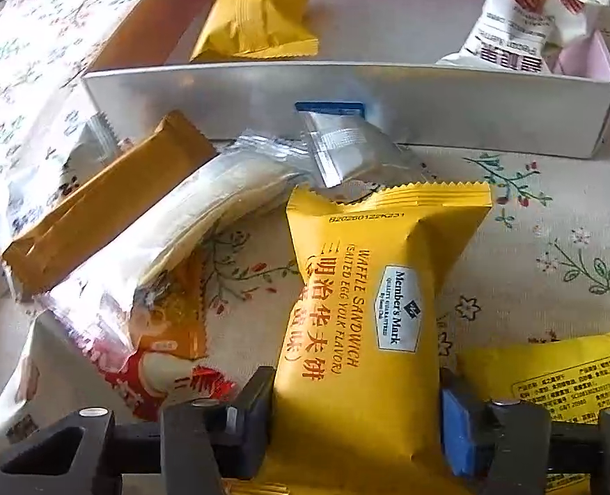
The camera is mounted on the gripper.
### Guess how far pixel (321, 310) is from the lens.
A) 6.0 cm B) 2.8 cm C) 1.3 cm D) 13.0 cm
D

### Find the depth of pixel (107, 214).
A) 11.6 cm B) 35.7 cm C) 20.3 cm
C

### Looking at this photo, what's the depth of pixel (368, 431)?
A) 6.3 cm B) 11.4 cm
B

